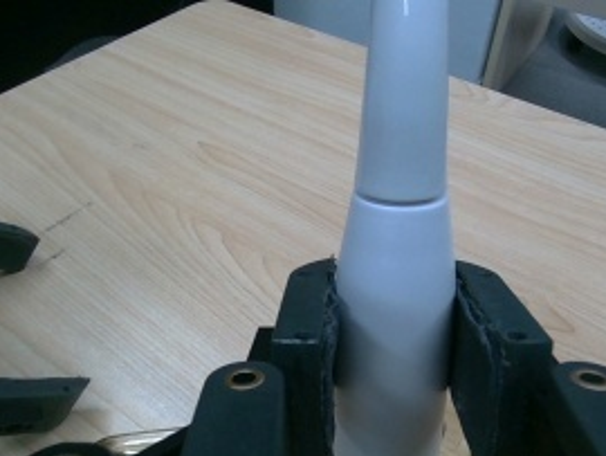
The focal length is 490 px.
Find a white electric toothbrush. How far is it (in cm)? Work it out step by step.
Location: (398, 263)
Edges: (337, 268), (454, 270)
Span in pixels = √((454 − 337)² + (270 − 268)²) = 117 px
Real span ≈ 2.2 cm
Depth = focal length × real span ÷ span in pixels = 490 × 2.2 ÷ 117 = 9.2 cm
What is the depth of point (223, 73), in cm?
38.6
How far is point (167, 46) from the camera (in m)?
0.411
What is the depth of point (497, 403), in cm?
7.5
